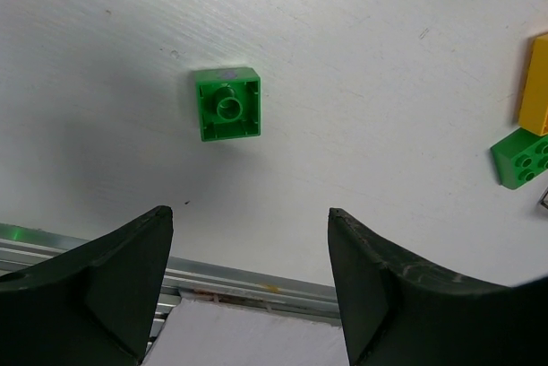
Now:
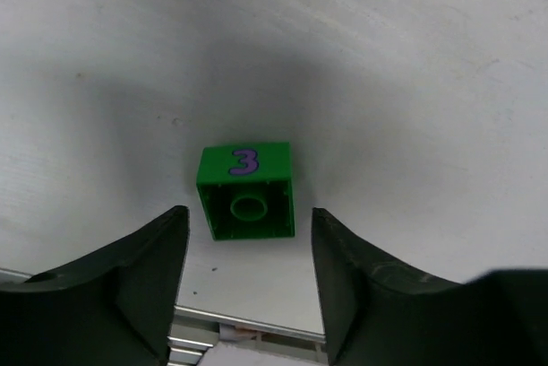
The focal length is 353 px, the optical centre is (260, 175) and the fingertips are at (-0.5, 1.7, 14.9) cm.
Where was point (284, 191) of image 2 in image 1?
[255, 92]
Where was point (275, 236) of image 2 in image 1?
[247, 135]
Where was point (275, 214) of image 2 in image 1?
[247, 114]
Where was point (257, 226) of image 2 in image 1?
[234, 125]
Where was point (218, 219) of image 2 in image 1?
[205, 123]
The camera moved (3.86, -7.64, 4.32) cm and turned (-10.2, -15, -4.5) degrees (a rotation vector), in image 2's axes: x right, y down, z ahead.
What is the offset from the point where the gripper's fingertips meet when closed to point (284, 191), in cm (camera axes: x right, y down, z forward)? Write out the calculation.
Same point in image 1: (255, 92)
Lens distortion: small
With the camera's turn undone = (255, 92) rotated by (10.2, 15, 4.5) degrees = (362, 21)
Shift in y = 21 − 191 = -170 px
Pixels from centre = 21 − 175 = -154 px
Depth = (focal length × move down − pixels from centre × move ahead) / shift = (353 × (-7.64) − (-154) × 4.32) / (-170) = (-2696.92 − (-665.28)) / (-170) = -2031.64 / (-170) = 12.0 cm
Right of the camera = (x − centre x) × depth / focal length = (284 − 260) × 12.0 / 353 = 0.8 cm
Down from the camera = (y − centre y) × depth / focal length = (191 − 175) × 12.0 / 353 = 0.5 cm
From the fingertips = (right, down, depth) − fingertips = (0.8, 0.5, 12.0) − (-0.5, 1.7, 14.9) = (1.3, -1.2, -2.9) cm
Would closing now pinch that exact spot? no
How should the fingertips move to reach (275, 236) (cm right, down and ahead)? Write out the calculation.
Same point in image 1: (247, 135)
Lens distortion: small
With the camera's turn undone = (247, 135) rotated by (10.2, 15, 4.5) degrees = (348, 70)
Shift in y = 70 − 236 = -166 px
Pixels from centre = 70 − 175 = -105 px
Depth = (focal length × move down − pixels from centre × move ahead) / shift = (353 × (-7.64) − (-105) × 4.32) / (-166) = (-2696.92 − (-453.6)) / (-166) = -2243.32 / (-166) = 13.5 cm
Right of the camera = (x − centre x) × depth / focal length = (275 − 260) × 13.5 / 353 = 0.6 cm
Down from the camera = (y − centre y) × depth / focal length = (236 − 175) × 13.5 / 353 = 2.3 cm
From the fingertips = (right, down, depth) − fingertips = (0.6, 2.3, 13.5) − (-0.5, 1.7, 14.9) = (1.1, 0.6, -1.4) cm
Would closing now pinch that exact spot? yes
